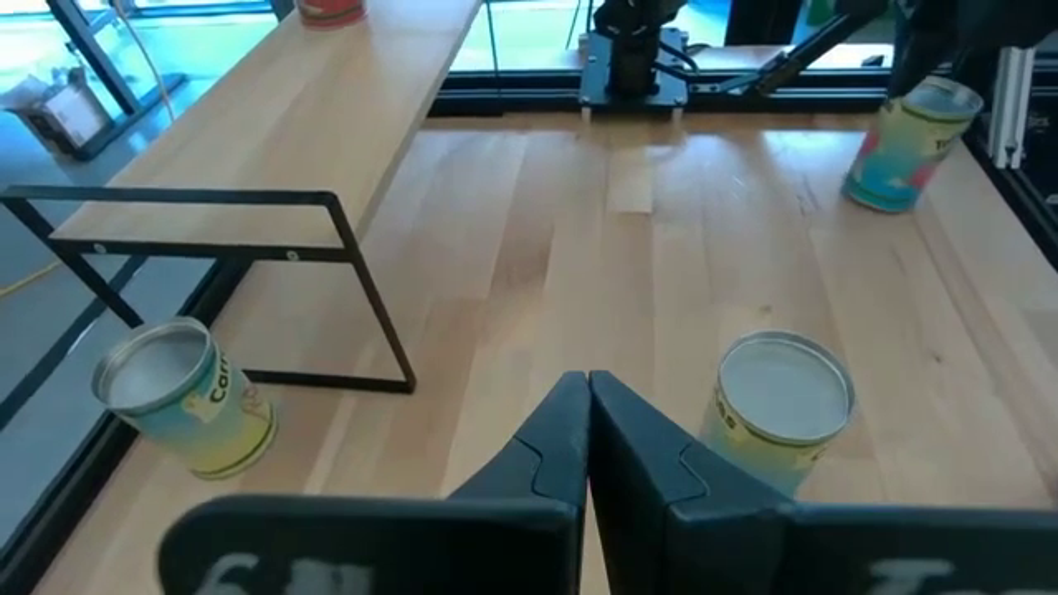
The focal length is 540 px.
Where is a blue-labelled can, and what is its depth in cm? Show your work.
Position in the image: (171, 385)
Edge pixels: (128, 339), (252, 462)
Apparent size = √((252 - 128)² + (462 - 339)²) = 175 px
True size ≈ 11.3 cm
Distance = focal length × true size / apparent size = 540 × 11.3 / 175 = 34.9 cm
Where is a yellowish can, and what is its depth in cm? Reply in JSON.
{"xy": [784, 397], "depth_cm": 27.8}
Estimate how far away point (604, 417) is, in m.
0.086
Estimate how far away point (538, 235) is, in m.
0.513
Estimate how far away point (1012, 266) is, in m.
0.445
